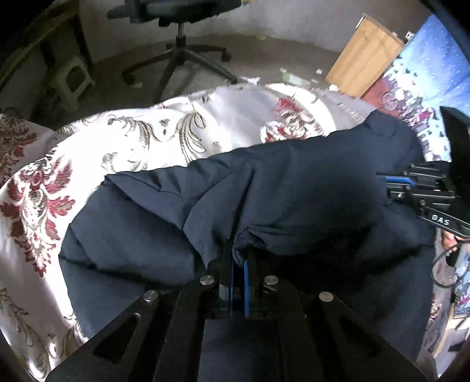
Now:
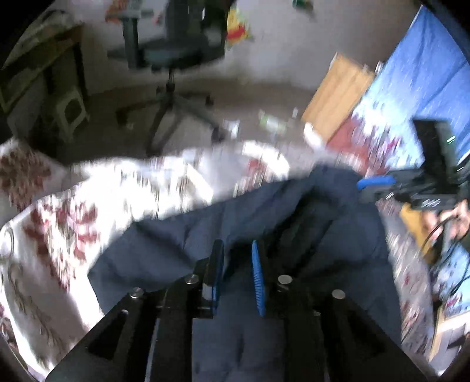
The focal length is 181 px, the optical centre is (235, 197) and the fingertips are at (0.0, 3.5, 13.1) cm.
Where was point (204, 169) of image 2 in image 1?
[216, 106]
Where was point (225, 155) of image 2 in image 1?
[245, 90]
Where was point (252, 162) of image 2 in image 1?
[283, 100]
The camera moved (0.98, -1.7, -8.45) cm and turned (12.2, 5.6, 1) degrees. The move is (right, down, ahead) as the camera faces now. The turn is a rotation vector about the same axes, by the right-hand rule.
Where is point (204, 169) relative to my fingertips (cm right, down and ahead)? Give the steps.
In image 1: (216, 106)
Lens distortion: too large to triangulate
Estimated depth ~ 25.6 cm
Right of the camera = (x - centre x) * depth / focal length = (204 - 235) * 25.6 / 181 = -4.4 cm
Down from the camera = (y - centre y) * depth / focal length = (169 - 197) * 25.6 / 181 = -4.0 cm
Offset = (right, down, depth) - fingertips = (-4.4, -4.0, 25.6) - (0.0, 3.5, 13.1) = (-4.4, -7.5, 12.5) cm
If I closed now, would that point be between the fingertips? no
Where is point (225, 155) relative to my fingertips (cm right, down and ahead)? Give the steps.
In image 1: (245, 90)
Lens distortion: too large to triangulate
Estimated depth ~ 27.9 cm
Right of the camera ~ -1.6 cm
Down from the camera ~ -6.7 cm
Offset = (right, down, depth) - fingertips = (-1.6, -6.7, 27.9) - (0.0, 3.5, 13.1) = (-1.6, -10.2, 14.8) cm
If I closed now, would that point be between the fingertips? no
